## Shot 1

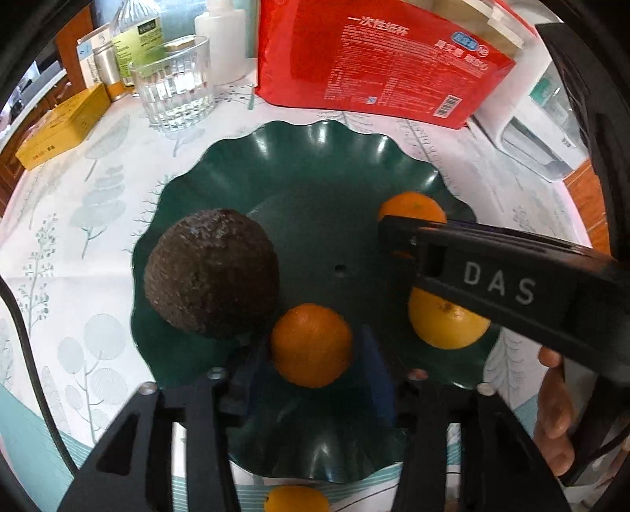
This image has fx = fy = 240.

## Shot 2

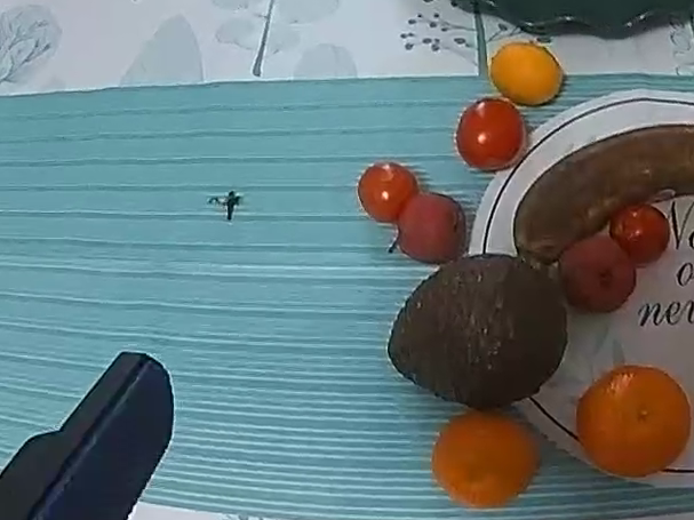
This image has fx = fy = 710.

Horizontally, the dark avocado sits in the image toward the right.
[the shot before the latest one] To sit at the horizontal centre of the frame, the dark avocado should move right.
